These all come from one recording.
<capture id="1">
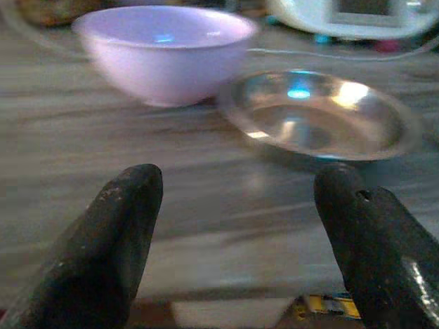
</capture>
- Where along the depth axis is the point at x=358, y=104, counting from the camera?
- approximately 25.2 centimeters
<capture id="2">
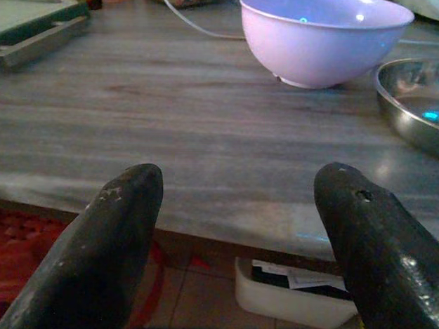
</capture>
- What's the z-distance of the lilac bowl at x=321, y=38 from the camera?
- approximately 20.5 centimeters
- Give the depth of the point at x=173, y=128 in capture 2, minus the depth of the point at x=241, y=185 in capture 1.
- 3.5 centimeters
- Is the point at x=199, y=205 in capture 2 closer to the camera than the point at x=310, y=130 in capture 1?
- yes
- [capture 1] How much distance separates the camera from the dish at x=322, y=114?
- approximately 26.2 centimeters
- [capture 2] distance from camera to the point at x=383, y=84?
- approximately 24.5 centimeters
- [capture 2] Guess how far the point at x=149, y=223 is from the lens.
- approximately 8.7 centimeters
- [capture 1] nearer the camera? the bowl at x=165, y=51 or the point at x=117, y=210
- the point at x=117, y=210
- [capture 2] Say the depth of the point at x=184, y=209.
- approximately 16.6 centimeters
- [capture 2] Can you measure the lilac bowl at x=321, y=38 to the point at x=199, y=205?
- approximately 14.8 centimeters
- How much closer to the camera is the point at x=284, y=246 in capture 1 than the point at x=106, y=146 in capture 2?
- 5.1 centimeters
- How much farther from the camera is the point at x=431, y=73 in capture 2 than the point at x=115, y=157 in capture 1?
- 4.4 centimeters
